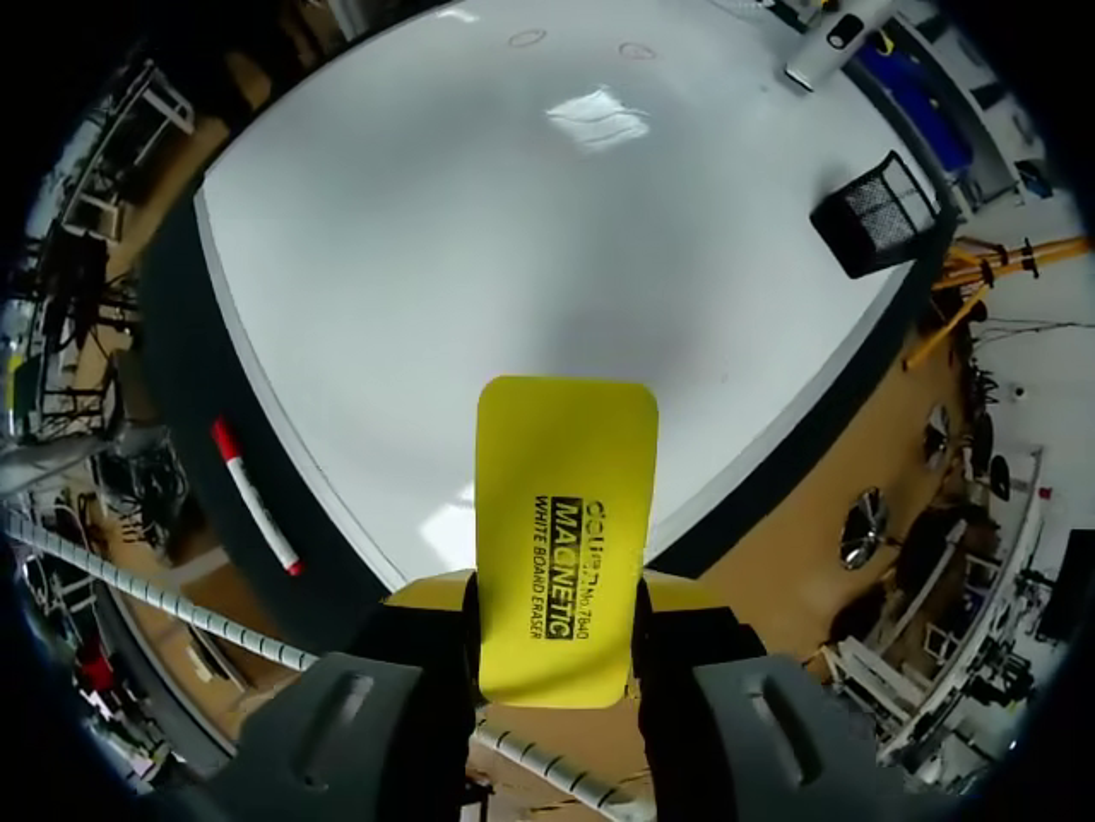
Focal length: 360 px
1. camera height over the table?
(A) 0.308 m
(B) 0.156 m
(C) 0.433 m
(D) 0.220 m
D
